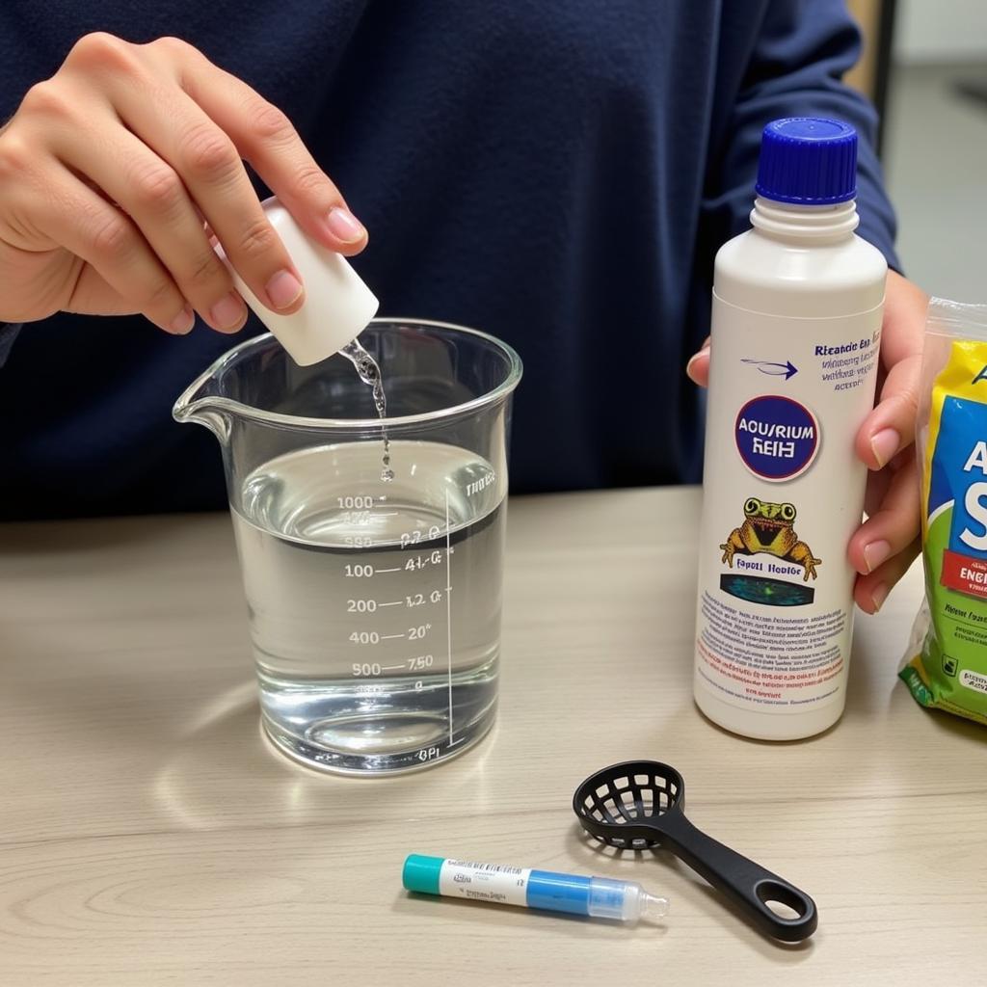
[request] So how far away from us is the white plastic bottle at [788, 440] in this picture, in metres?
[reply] 0.597
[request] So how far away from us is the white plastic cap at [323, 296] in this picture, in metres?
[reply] 0.592
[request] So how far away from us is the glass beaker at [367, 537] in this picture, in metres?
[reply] 0.622
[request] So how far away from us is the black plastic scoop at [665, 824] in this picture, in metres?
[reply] 0.593
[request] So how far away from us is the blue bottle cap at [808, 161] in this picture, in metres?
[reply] 0.567
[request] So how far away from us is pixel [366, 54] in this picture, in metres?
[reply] 0.808
